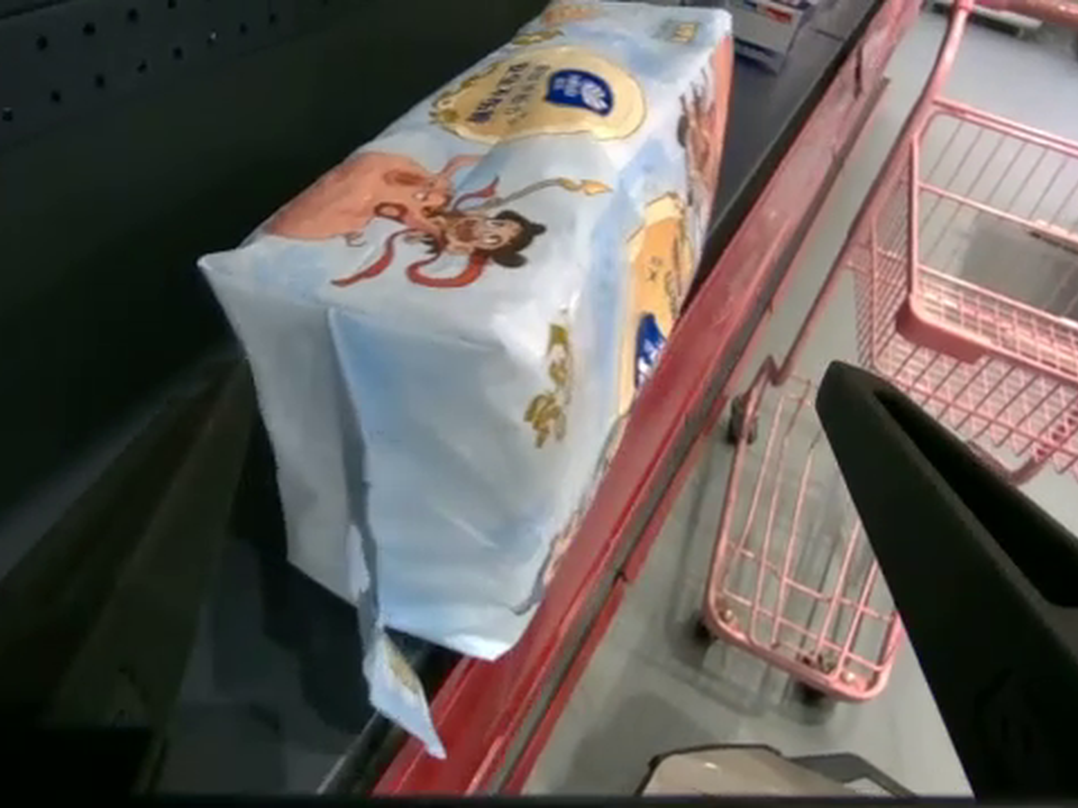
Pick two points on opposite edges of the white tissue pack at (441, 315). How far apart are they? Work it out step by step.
True span: about 9.6 cm
Edge pixels: (258, 227), (628, 406)
Span in the image = sqrt((628 - 258)^2 + (406 - 227)^2) = 411 px
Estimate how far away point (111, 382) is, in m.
0.261
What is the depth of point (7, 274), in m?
0.285
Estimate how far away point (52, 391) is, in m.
0.254
